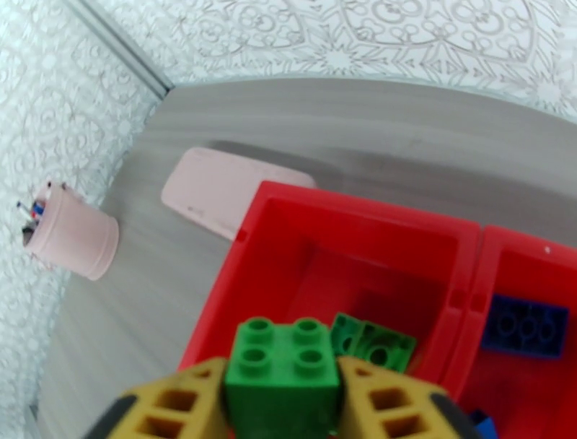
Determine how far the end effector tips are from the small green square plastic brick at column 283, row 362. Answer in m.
0.014 m
